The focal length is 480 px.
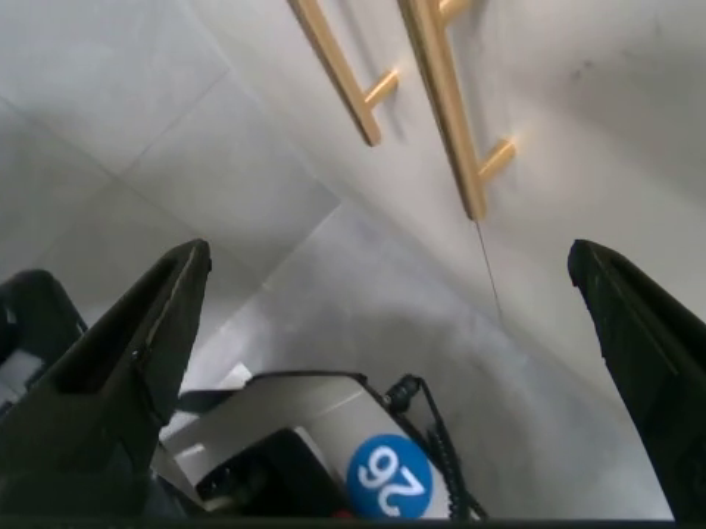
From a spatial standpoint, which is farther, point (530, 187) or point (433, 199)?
point (433, 199)

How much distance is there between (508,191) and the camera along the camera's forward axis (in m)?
0.240

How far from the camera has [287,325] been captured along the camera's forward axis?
3.001 feet

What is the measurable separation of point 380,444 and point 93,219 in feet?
1.576

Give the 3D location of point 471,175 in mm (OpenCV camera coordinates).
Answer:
(48, -36, 195)

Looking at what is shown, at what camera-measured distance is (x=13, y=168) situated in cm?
55.2

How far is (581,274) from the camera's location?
4.82 inches

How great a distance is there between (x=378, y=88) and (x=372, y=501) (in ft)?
1.530

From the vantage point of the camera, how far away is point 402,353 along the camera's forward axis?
0.813m

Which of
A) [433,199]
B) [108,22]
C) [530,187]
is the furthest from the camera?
[108,22]

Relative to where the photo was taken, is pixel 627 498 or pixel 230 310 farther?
pixel 230 310

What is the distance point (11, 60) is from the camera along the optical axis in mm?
485

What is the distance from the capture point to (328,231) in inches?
36.81

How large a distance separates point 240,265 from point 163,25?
431 mm

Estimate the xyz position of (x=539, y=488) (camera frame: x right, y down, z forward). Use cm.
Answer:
(26.3, 31.7, 66.9)

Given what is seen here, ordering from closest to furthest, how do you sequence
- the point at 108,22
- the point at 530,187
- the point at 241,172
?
the point at 530,187
the point at 108,22
the point at 241,172

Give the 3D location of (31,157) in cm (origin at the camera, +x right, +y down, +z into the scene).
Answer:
(-37.4, -12.4, 55.6)

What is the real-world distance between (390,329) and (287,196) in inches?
11.61

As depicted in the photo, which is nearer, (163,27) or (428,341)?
(163,27)

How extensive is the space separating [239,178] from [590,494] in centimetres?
68.2

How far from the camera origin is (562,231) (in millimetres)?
228

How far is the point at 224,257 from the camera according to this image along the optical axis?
845 mm

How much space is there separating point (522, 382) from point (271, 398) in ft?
1.236
